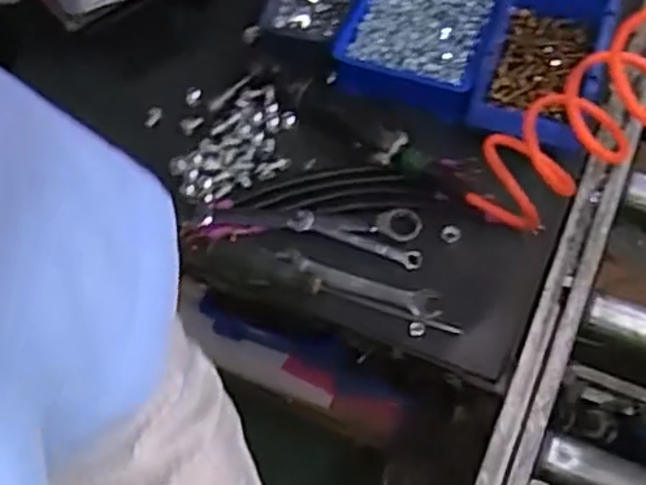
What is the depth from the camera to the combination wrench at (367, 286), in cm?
71.2
